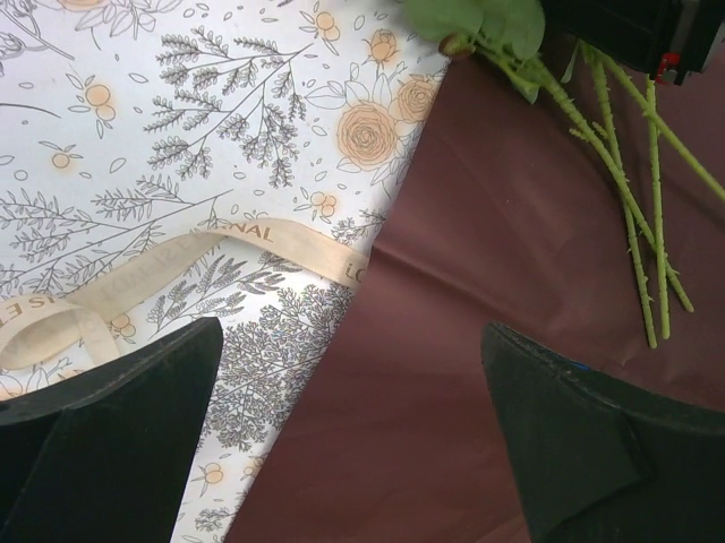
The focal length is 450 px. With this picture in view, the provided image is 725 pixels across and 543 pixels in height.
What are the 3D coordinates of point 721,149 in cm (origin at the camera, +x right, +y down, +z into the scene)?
(28.7, -9.9, 34.3)

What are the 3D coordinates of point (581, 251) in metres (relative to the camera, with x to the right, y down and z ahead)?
(0.169, -0.018, 0.328)

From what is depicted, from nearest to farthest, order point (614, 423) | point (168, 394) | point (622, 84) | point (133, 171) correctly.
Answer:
point (614, 423) < point (168, 394) < point (133, 171) < point (622, 84)

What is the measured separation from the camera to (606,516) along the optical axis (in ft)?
0.250

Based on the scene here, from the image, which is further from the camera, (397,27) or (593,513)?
(397,27)

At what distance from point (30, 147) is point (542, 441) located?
0.286 meters

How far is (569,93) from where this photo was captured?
307 millimetres

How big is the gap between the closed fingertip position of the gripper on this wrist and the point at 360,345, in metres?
0.148

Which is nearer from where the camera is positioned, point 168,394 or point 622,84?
point 168,394

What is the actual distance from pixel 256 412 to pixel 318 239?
12.2cm

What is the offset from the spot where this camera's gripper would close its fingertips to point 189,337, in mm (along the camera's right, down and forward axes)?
(-44, -1, -27)

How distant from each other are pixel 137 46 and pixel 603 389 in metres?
0.280

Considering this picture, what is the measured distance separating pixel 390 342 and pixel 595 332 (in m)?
0.167

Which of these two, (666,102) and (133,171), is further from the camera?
(666,102)

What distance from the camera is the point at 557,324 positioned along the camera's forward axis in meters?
0.331

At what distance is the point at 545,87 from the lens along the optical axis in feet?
0.948

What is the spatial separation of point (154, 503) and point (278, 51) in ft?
0.814

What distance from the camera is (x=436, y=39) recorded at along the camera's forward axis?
0.911 ft

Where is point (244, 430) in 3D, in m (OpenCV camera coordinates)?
(-0.073, 0.103, 0.294)

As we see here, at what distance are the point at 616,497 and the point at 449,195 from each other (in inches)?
9.50

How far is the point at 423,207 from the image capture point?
29.2 centimetres

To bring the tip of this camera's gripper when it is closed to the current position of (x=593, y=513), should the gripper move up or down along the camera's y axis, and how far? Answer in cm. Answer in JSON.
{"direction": "down", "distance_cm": 2.6}

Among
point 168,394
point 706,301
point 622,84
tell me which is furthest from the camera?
point 706,301

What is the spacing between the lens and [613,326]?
1.128 feet

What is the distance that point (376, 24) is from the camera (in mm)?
274

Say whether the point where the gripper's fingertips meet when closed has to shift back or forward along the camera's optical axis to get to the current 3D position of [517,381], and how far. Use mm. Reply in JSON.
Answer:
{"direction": "back", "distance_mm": 32}

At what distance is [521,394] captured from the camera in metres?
0.114
